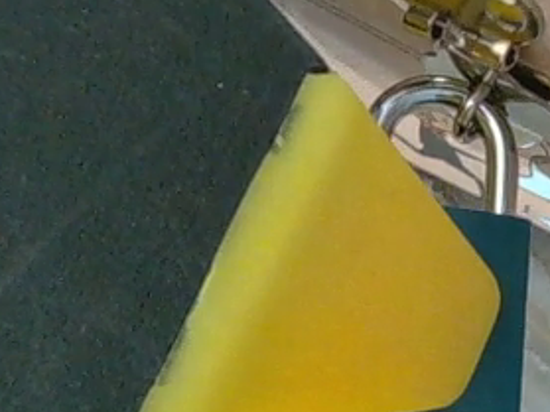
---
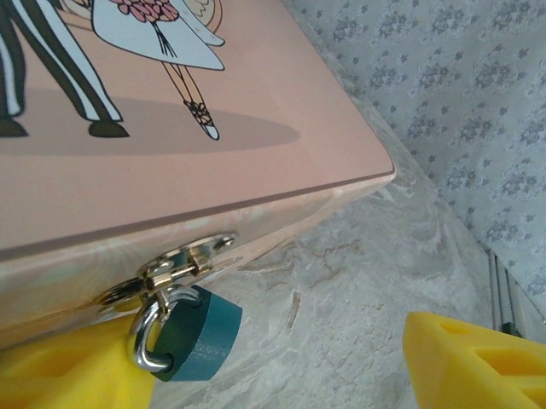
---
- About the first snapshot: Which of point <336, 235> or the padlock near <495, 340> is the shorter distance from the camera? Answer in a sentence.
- Point <336, 235> is in front.
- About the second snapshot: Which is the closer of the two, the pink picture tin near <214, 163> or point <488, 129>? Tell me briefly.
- The pink picture tin near <214, 163>, I think.
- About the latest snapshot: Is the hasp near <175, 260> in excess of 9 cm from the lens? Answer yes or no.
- No
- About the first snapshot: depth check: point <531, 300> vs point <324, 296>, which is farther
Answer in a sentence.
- Point <531, 300> is deeper.
